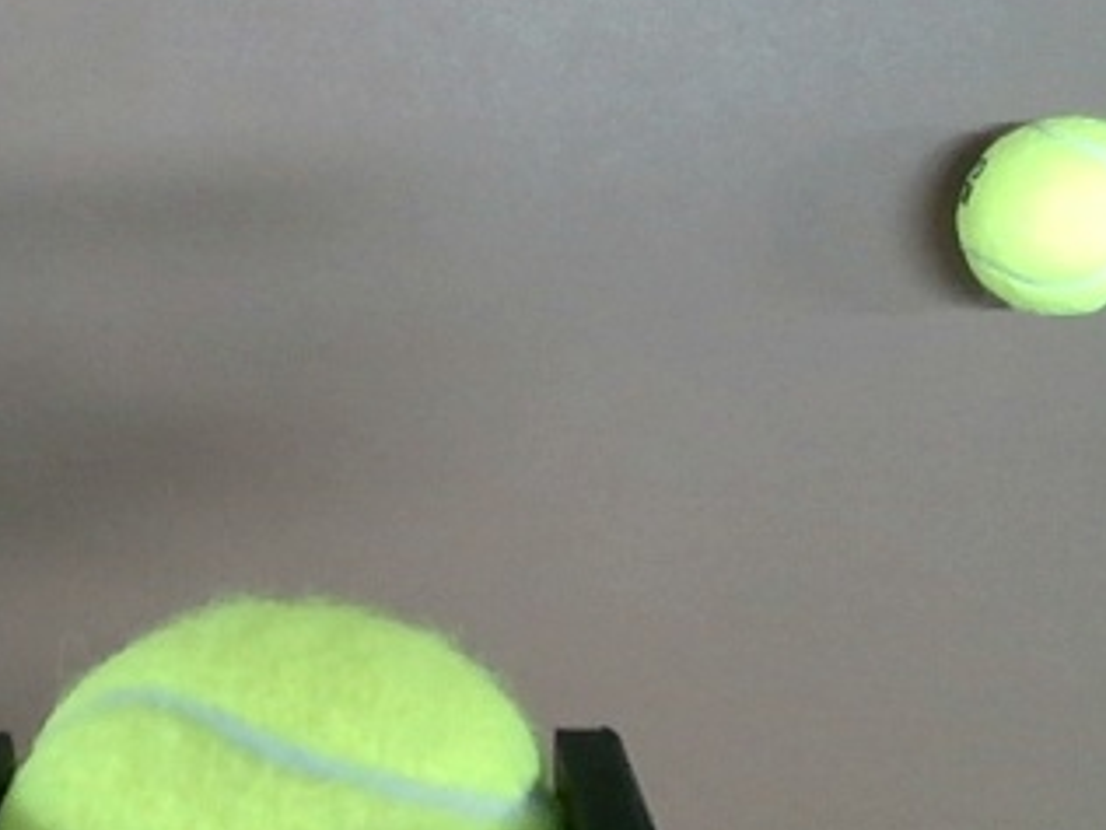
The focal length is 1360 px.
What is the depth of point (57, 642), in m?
0.526
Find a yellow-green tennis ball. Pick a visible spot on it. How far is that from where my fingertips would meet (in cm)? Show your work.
Where the fingertips would meet: pixel (282, 786), depth ≈ 16.4 cm
Yellow-green tennis ball: pixel (1069, 201), depth ≈ 43.8 cm
Ahead = object depth − fingertip depth = 43.8 − 16.4 = 27.4 cm
Right of the fingertips ≈ 23.8 cm
Down from the fingertips ≈ -8.9 cm
Total distance = √(ahead² + right² + down²) = √(27.4² + 23.8² + (-8.9)²) = 37.4 cm
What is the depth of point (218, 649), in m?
0.147
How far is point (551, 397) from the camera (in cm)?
50.6
